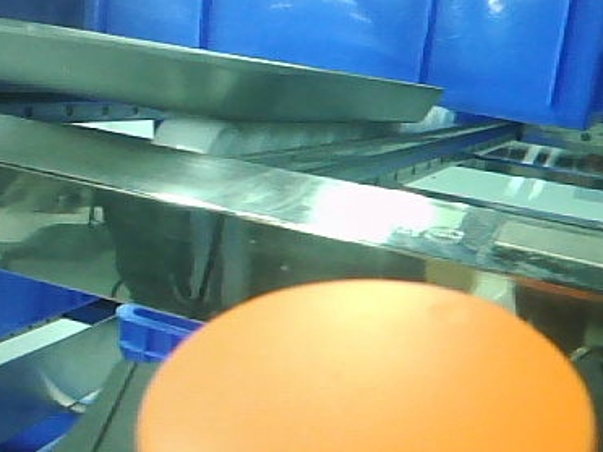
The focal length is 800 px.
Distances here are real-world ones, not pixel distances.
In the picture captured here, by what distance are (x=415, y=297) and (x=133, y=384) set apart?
0.128 ft

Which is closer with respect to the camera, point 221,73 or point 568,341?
point 568,341

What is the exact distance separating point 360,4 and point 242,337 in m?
0.570

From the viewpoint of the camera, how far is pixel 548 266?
198mm

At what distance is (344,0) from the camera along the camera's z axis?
0.627 meters

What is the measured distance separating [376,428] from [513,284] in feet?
0.419

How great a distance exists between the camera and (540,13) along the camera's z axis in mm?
572

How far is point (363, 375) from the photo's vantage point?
0.258ft

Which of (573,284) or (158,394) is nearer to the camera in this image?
(158,394)

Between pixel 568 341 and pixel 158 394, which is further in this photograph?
pixel 568 341

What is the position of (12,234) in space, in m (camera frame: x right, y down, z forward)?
(-0.093, 0.002, 0.269)

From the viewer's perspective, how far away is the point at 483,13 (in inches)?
23.14

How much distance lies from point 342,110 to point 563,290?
18.6 cm

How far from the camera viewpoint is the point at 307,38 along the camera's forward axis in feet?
2.116

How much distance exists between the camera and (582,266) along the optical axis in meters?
0.199

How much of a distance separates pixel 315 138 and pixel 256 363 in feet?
0.959

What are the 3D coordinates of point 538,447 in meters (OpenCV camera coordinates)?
(0.021, 0.020, 0.072)

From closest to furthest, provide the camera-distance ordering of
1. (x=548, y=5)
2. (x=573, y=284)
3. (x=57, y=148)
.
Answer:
1. (x=573, y=284)
2. (x=57, y=148)
3. (x=548, y=5)

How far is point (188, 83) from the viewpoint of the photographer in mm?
283

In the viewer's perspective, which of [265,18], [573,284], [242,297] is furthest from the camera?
[265,18]

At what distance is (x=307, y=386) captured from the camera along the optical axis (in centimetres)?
7.8

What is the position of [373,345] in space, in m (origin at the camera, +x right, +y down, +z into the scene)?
(0.007, 0.012, 0.083)

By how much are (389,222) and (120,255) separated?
8.4 cm
